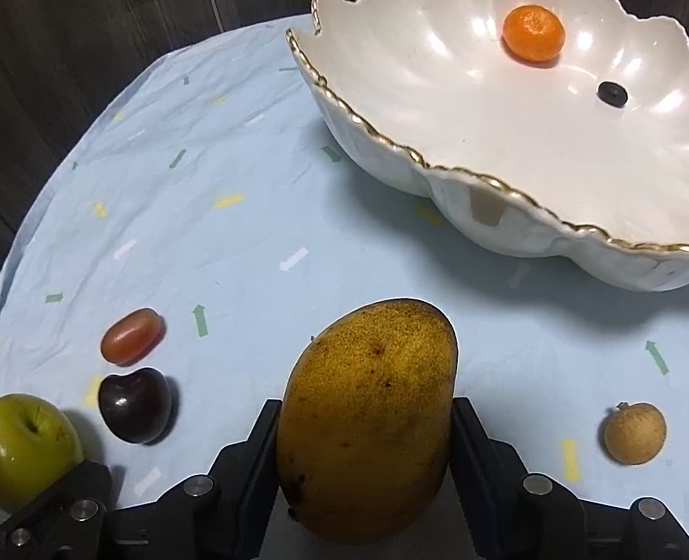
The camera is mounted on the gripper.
depth of the point at (295, 215)
Give it in cm. A rough figure will do.
Answer:
19 cm
Could you tell me how far apart the white bowl at (490, 219) and the point at (123, 134) really are (cm)? A rough figure will do.
Answer:
27 cm
am i right that the white bowl at (490, 219) is further from camera than the point at (318, 262)
True or false?
Answer:
False
Compute the depth of the point at (123, 134) in camera coordinates. Give it in cm. A rough figure will do.
Answer:
26 cm
Could you check which is nearer to the camera, the point at (76, 194) or the point at (668, 481)?
Answer:
The point at (668, 481)
Depth-wise, the point at (688, 129) or the point at (110, 345): which comes first?
Answer:
The point at (110, 345)
